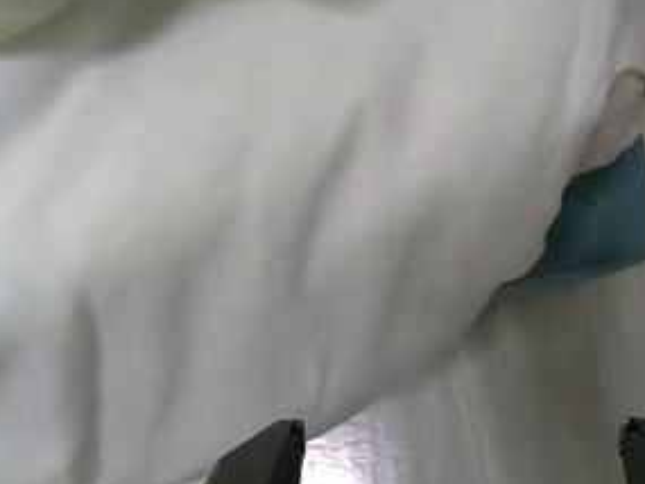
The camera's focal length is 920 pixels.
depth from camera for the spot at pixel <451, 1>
about 0.206 metres

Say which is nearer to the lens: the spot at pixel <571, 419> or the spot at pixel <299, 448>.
the spot at pixel <299, 448>

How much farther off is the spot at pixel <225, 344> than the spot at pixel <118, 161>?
about 0.038 metres

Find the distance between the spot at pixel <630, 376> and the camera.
about 0.566 metres

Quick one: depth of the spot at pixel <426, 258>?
about 0.235 metres

